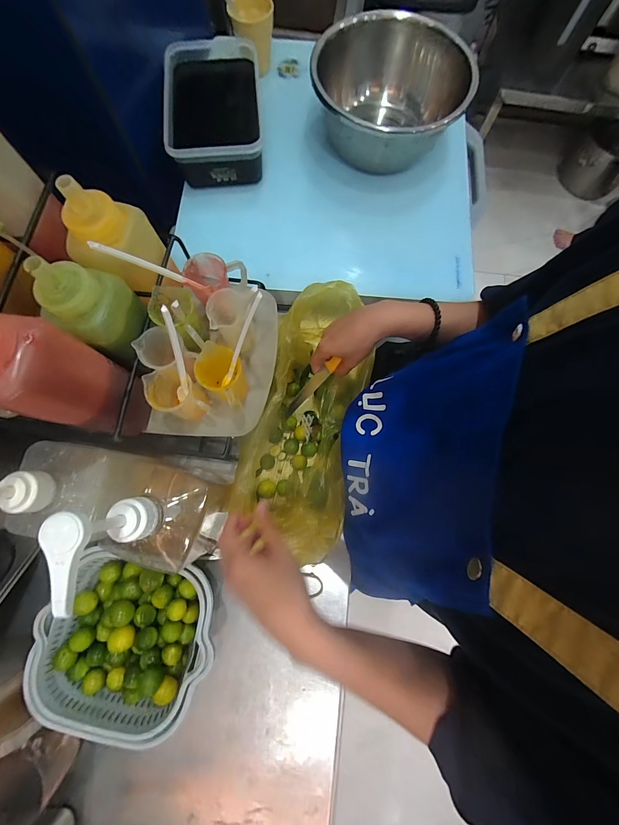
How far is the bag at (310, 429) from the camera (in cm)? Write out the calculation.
Edge pixels: (349, 284), (298, 561)
True size ≈ 42.0 cm
Apparent size = √((349 - 298)² + (561 - 284)²) = 282 px
Focal length ≈ 310 px
Distance from the camera = focal length · true size / apparent size = 310 · 42.0 / 282 = 46.2 cm
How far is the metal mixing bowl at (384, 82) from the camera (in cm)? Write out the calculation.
Edge pixels: (310, 76), (479, 76)
True size ≈ 30.6 cm
Apparent size = 479 - 310 = 169 px
Distance from the camera = focal length · true size / apparent size = 310 · 30.6 / 169 = 56.1 cm
